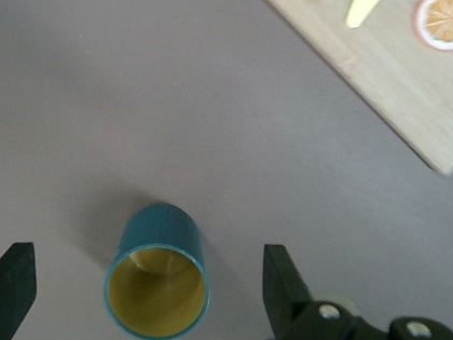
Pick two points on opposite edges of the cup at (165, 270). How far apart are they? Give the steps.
Actual span ≈ 11.4 cm
Endpoints: (140, 338), (186, 214)
Apparent span = √((186 − 140)² + (338 − 214)²) = 132 px
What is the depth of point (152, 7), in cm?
39.0
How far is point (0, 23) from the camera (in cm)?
39.3
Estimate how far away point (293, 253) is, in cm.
41.8
